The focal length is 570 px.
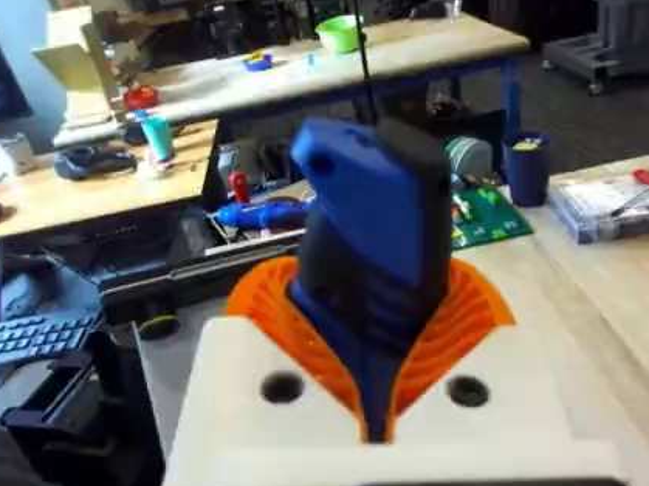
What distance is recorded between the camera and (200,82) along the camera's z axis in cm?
246.7

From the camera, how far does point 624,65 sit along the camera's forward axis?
10.967ft

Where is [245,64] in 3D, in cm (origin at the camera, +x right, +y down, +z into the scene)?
(-34.3, -78.4, 248.7)

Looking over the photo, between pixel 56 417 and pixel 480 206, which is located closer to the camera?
pixel 56 417

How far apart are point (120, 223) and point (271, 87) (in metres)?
0.959

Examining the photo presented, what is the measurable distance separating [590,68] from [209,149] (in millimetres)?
2726

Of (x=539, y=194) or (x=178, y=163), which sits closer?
(x=539, y=194)

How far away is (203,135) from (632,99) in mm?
2577

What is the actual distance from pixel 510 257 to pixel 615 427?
0.299 metres

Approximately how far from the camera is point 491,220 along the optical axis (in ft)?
2.800

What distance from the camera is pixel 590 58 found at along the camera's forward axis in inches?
139.95

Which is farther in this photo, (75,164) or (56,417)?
(75,164)

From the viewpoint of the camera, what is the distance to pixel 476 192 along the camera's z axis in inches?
36.75

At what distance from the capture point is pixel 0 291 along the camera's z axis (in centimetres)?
87.5

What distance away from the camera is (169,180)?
1572mm

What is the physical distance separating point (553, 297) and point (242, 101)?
1.649 m

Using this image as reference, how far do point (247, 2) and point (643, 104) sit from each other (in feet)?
8.539

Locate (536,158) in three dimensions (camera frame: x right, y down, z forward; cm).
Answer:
(32.3, -12.9, 84.2)

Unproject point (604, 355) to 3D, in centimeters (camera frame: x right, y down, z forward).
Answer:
(29.8, 12.0, 58.7)

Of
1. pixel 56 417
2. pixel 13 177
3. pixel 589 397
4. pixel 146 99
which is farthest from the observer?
pixel 146 99

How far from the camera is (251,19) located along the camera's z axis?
12.204ft

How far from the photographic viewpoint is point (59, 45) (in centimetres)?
219.1

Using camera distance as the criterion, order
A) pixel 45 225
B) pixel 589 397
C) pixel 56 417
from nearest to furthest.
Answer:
pixel 56 417 → pixel 589 397 → pixel 45 225
